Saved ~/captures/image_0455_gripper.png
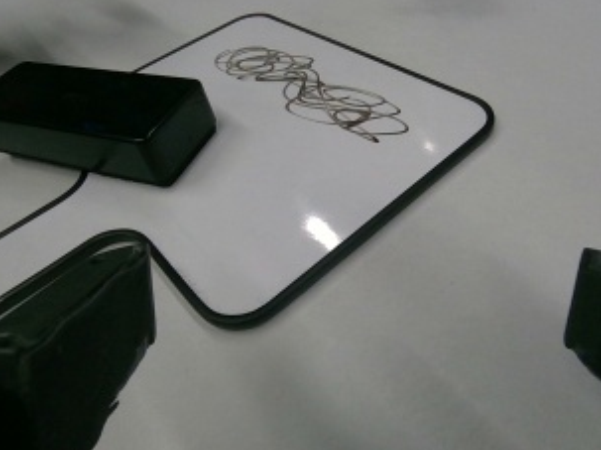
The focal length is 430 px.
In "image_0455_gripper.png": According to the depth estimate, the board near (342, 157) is 0.195 m from the camera.
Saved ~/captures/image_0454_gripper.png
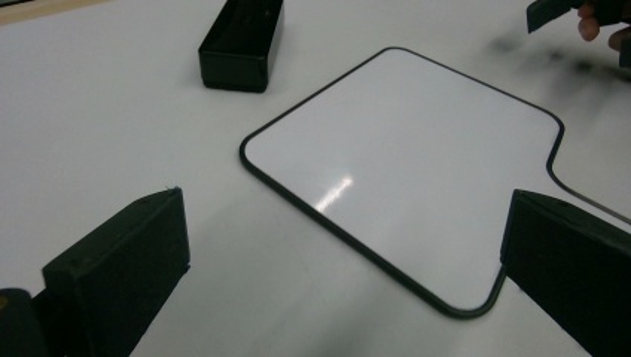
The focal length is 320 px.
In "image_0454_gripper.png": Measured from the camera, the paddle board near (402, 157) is 0.208 m away.
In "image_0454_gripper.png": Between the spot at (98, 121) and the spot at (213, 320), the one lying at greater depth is the spot at (98, 121).
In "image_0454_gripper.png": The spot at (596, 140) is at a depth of 0.245 m.
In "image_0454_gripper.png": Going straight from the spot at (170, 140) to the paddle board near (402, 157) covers 0.149 m.
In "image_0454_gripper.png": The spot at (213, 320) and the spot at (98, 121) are 0.158 m apart.
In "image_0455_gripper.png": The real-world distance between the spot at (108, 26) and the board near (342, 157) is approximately 0.261 m.
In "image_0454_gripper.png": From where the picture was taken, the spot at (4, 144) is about 0.190 m away.
